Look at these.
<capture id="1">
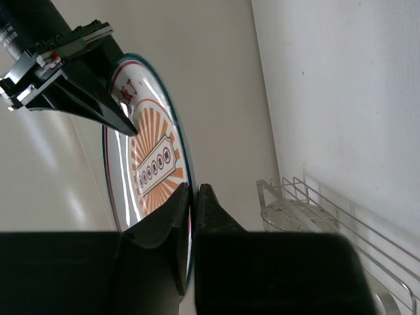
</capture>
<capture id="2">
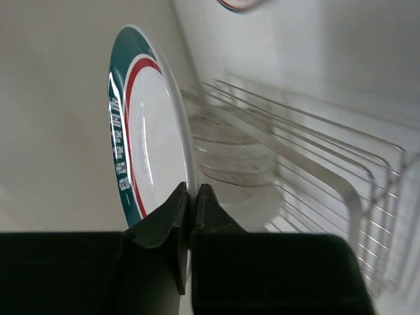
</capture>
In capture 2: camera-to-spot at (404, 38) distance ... 8 inches
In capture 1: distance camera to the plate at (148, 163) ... 9 inches
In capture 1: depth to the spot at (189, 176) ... 5 inches
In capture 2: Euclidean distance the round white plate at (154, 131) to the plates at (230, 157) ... 7 inches
